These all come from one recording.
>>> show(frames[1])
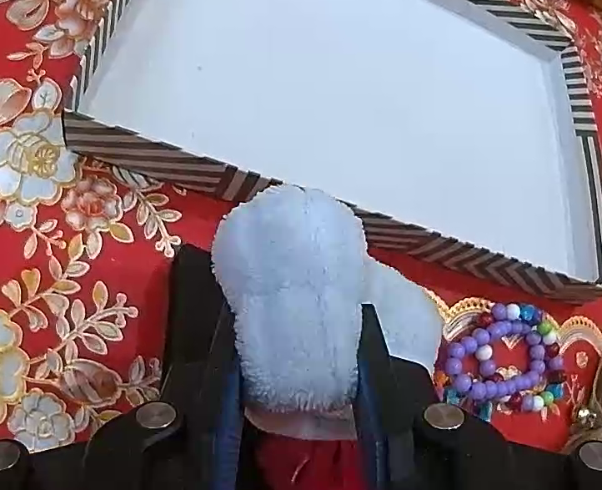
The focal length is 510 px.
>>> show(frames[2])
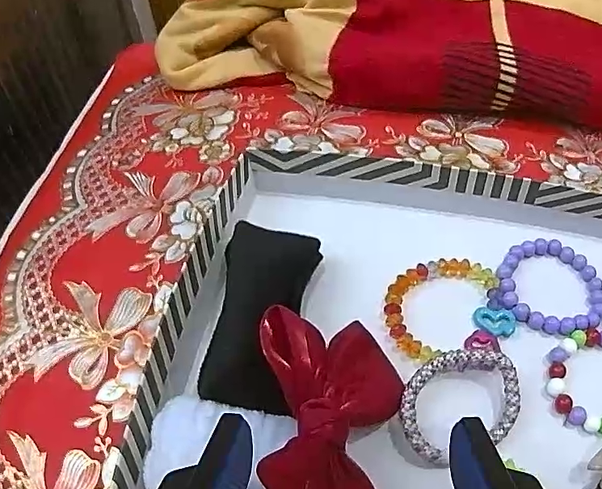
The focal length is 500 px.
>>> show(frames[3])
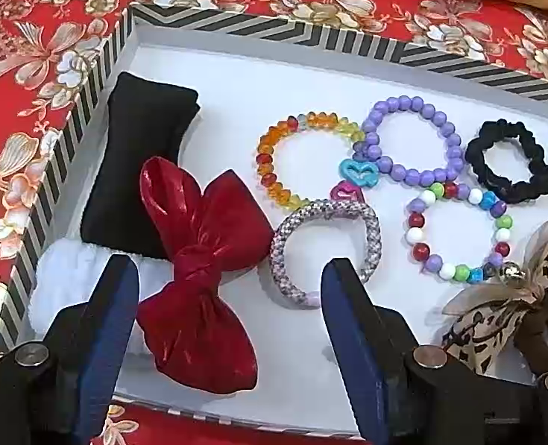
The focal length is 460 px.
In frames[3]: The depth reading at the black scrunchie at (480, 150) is 26.9 centimeters.
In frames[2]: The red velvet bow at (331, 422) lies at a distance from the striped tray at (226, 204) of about 14.9 centimeters.
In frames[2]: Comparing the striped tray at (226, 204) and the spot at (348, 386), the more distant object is the striped tray at (226, 204).
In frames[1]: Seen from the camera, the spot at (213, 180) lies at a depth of 22.8 centimeters.
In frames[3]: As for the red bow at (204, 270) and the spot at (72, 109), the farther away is the spot at (72, 109).
